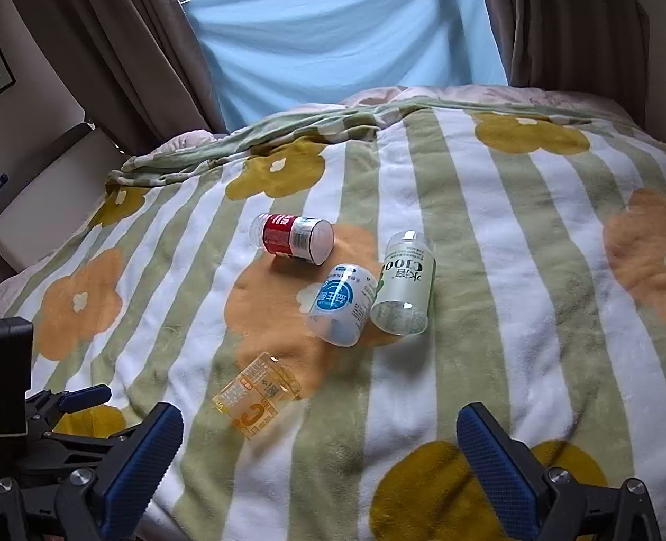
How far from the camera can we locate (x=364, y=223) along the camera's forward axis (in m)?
0.51

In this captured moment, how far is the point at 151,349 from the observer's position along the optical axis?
1.458ft

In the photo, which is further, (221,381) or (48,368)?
(48,368)

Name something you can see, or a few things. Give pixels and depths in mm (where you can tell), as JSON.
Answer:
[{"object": "blue-labelled cup", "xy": [343, 305], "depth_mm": 330}, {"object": "blue sheet", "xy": [343, 32]}, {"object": "white headboard cushion", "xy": [47, 200]}, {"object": "red-labelled cup", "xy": [297, 237], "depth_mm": 457}, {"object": "green-labelled cup", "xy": [406, 284], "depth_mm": 324}]

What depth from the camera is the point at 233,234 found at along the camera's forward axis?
60.3 cm

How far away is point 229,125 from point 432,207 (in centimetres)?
108.9

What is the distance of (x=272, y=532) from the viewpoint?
0.23m

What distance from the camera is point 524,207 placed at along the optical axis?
1.419 ft

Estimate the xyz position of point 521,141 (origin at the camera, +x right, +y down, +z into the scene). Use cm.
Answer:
(35.6, -25.7, 50.9)

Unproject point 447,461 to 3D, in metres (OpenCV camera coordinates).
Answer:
(0.105, 0.166, 0.239)

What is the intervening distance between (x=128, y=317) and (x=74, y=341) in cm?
15.4

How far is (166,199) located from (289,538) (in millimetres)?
835

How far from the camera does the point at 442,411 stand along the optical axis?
0.27 m

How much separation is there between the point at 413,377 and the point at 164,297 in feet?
1.48

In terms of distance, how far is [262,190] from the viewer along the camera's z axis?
0.68m

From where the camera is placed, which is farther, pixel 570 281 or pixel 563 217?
pixel 563 217

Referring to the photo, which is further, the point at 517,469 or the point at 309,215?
the point at 309,215

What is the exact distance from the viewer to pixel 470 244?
16.62 inches
